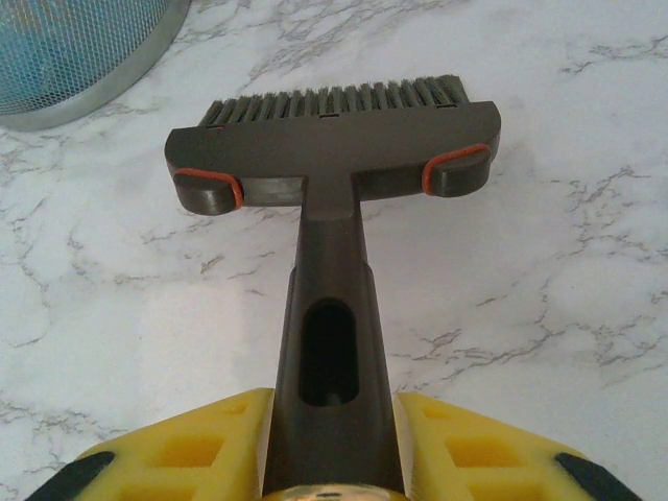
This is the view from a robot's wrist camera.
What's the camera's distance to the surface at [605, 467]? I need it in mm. I'd say 155 millimeters.
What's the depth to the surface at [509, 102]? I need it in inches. Estimated at 9 inches.
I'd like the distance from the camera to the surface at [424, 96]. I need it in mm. It's 175 millimeters away.
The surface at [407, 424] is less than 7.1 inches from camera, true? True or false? True.
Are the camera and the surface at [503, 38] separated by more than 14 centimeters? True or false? True.
